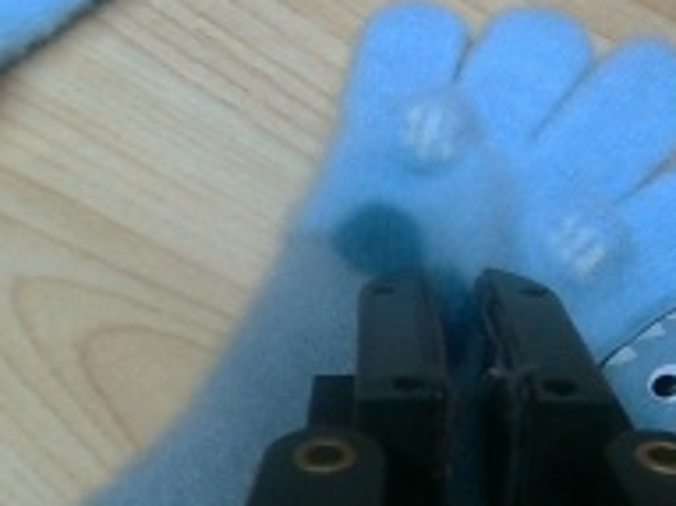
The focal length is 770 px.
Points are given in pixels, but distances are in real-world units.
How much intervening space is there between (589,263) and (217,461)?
5.3cm

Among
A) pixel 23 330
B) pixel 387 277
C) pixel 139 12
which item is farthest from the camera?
pixel 139 12

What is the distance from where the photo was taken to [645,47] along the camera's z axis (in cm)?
13.8

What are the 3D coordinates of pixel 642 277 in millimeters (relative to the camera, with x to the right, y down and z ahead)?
(40, 3, 99)

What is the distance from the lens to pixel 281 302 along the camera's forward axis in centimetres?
11.0

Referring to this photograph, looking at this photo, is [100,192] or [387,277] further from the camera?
[100,192]

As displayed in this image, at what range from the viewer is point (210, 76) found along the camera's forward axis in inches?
5.60

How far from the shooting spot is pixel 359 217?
4.15 inches

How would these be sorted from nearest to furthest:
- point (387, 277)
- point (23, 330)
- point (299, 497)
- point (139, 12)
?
1. point (299, 497)
2. point (387, 277)
3. point (23, 330)
4. point (139, 12)

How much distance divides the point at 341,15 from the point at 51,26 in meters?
0.053

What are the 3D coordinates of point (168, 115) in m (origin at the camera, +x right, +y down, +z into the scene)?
(-0.030, -0.024, 0.138)

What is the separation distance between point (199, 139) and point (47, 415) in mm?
52

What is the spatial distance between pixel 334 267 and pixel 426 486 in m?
0.040

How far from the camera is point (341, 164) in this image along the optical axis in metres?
0.115

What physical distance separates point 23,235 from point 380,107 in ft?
0.201

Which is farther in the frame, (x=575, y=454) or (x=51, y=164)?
(x=51, y=164)

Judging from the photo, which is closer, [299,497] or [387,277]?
[299,497]

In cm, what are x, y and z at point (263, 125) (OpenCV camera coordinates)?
(-1.3, -2.2, 13.7)

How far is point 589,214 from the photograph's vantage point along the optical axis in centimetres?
10.2

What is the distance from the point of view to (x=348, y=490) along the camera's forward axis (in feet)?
0.204

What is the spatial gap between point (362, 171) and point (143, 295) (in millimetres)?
40

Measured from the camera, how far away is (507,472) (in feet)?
0.236

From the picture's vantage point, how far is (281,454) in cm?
6.7
